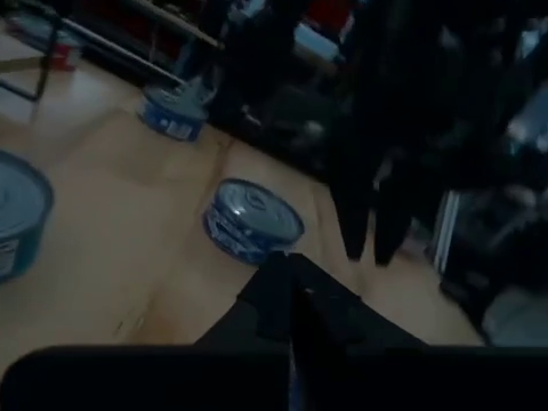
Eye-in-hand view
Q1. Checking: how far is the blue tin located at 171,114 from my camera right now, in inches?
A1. Roughly 17.0 in.

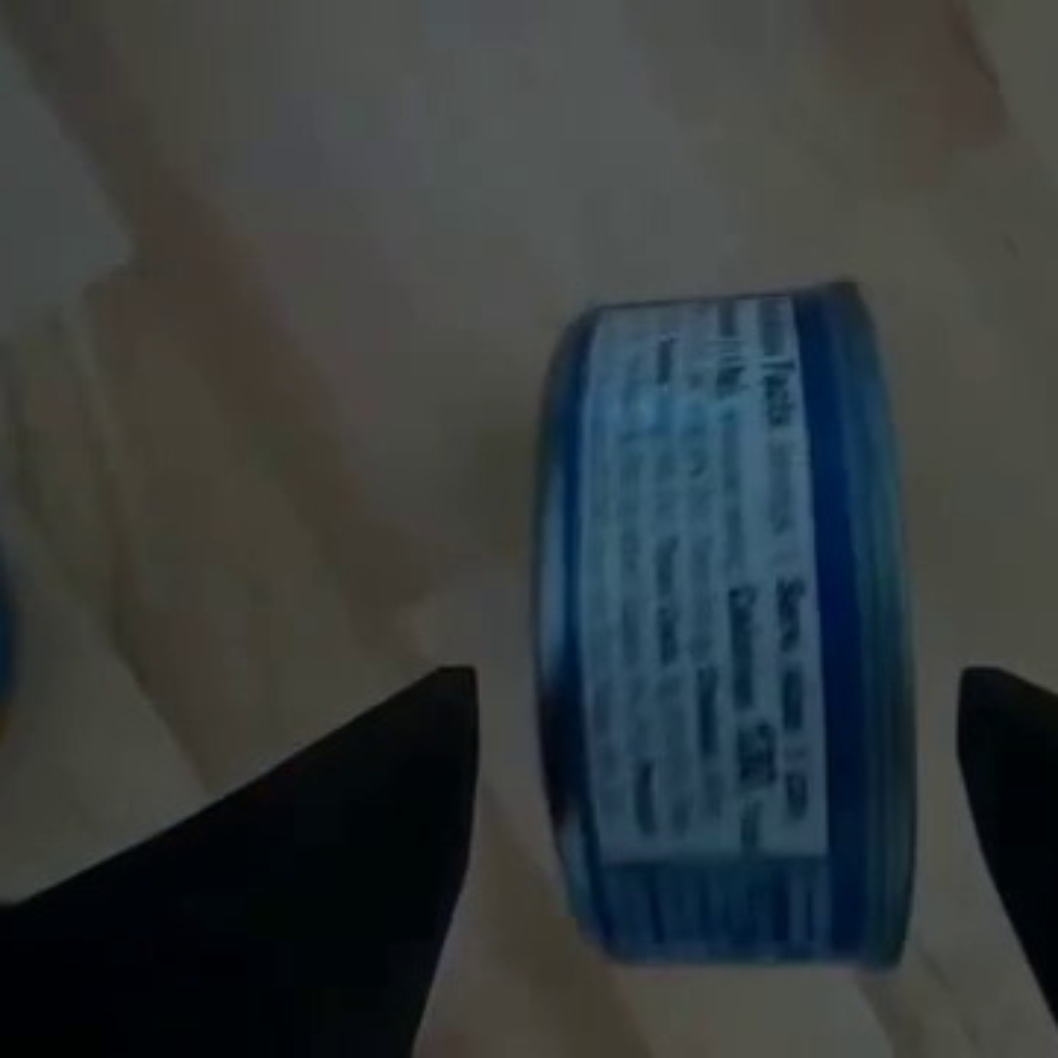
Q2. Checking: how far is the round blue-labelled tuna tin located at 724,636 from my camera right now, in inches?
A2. Roughly 3.8 in.

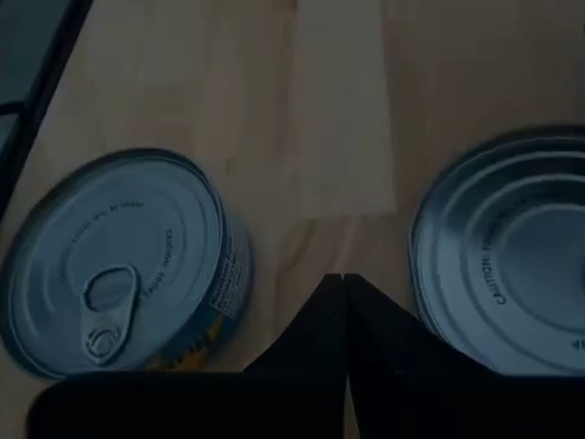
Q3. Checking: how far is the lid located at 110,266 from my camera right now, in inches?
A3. Roughly 5.3 in.

